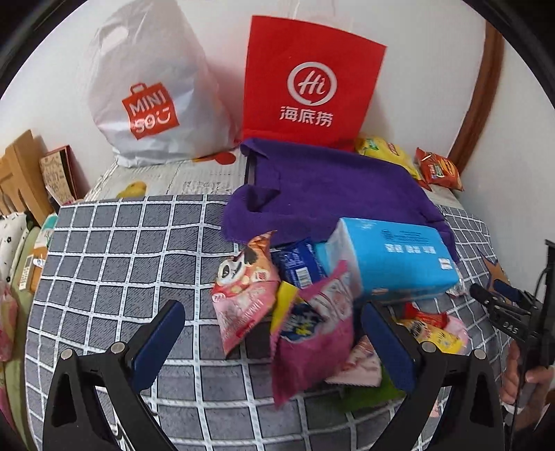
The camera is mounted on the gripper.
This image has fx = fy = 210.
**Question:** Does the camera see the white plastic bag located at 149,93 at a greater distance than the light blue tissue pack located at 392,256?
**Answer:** Yes

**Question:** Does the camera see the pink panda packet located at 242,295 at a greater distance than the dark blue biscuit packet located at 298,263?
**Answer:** No

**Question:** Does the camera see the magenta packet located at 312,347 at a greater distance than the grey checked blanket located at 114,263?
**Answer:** No

